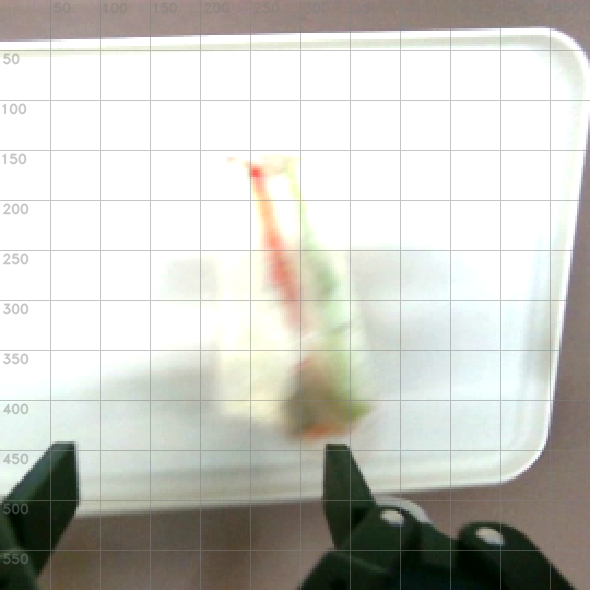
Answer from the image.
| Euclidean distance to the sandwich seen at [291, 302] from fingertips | 130 mm. |
